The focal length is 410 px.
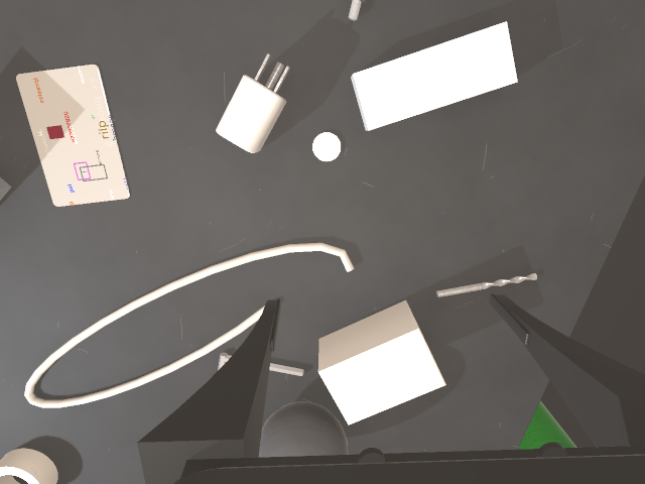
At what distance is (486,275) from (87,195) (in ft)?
0.935

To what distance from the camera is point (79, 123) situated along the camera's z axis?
0.269 metres

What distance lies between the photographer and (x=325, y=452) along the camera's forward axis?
0.272 meters

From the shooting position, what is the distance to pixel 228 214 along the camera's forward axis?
28.5 centimetres

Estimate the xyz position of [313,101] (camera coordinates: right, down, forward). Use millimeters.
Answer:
(-6, -91, 265)

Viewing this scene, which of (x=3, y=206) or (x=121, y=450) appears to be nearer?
(x=3, y=206)

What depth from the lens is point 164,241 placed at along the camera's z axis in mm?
291

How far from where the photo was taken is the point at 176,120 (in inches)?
10.58

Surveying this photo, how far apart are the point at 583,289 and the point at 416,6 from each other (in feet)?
0.743

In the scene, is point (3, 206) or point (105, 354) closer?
point (3, 206)

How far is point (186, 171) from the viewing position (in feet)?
0.911

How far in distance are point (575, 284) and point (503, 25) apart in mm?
185

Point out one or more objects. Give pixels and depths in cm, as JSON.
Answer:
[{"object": "ball", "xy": [302, 432], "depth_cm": 27.5}, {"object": "coin", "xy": [327, 146], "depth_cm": 27.1}, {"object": "block", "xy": [435, 77], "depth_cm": 24.3}, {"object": "hex key", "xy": [273, 366], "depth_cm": 31.2}, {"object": "plug", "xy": [253, 110], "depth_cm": 23.6}, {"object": "box", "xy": [377, 363], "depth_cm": 26.5}]

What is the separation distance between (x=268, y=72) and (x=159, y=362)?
0.227 metres

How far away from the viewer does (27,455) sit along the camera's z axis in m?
0.334

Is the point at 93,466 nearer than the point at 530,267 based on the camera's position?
No

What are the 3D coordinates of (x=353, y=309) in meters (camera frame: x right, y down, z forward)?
(0.023, 0.050, 0.304)

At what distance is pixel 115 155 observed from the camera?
0.900ft
